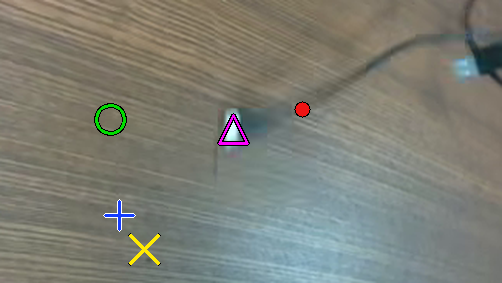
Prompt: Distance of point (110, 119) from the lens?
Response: 23.1 cm

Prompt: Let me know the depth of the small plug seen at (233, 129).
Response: 26.9 cm

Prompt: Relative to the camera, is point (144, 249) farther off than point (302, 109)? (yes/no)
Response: No

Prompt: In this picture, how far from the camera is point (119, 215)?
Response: 23.1 cm

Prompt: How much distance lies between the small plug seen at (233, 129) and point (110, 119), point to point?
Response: 6.8 cm

